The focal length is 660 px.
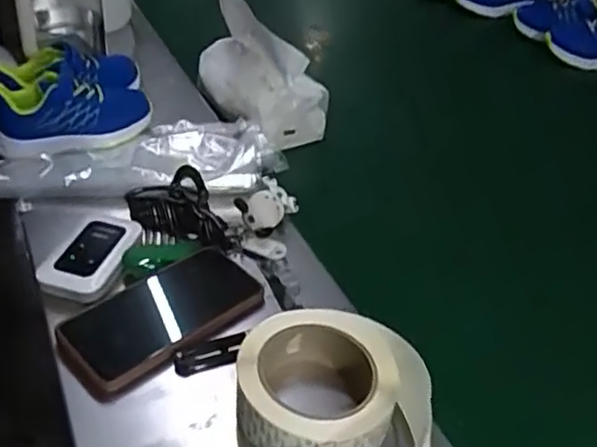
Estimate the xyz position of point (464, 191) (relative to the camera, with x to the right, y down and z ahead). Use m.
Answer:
(0.266, -0.051, 1.076)

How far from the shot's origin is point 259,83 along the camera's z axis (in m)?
0.77

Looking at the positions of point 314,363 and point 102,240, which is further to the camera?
point 102,240

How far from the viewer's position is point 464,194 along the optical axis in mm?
1076

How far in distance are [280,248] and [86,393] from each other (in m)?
0.21

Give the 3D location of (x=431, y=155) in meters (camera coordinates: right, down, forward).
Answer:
(0.212, -0.108, 1.071)

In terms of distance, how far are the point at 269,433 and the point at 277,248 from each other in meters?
0.21

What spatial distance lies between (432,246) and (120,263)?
0.64 metres

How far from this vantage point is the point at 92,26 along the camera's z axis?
33.60 inches

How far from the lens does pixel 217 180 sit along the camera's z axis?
656mm

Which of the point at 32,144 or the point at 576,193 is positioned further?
the point at 576,193

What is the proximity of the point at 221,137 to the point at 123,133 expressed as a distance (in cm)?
10.9

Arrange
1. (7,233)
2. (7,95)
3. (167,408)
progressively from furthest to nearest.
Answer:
(7,233) → (7,95) → (167,408)

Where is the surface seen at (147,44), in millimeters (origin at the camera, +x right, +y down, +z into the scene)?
(-218, -257, 944)

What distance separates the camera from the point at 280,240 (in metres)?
0.61

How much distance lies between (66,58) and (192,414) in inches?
18.01

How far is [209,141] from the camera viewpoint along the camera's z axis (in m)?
0.71

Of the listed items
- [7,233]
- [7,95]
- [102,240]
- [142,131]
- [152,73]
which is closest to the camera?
[102,240]

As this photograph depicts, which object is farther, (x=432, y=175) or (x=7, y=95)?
(x=432, y=175)

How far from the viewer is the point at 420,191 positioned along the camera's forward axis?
107.5 centimetres

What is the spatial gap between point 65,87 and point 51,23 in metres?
0.22

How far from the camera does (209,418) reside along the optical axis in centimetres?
45.5

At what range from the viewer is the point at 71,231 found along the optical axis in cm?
57.4
